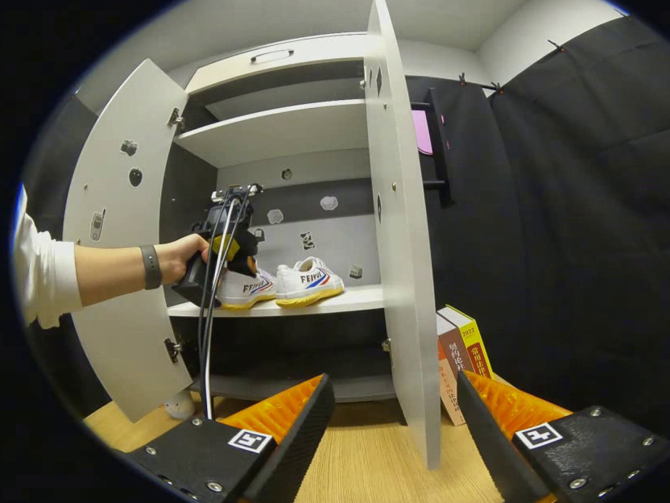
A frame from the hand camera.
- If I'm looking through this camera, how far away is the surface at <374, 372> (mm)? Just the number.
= 486
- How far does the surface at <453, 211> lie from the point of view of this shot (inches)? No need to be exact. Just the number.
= 34
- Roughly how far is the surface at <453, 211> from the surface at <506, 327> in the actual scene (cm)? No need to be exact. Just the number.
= 57
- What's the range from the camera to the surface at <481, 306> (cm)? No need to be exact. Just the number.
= 83
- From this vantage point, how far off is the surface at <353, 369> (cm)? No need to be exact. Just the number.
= 52
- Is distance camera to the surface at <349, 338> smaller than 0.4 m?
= Nope.
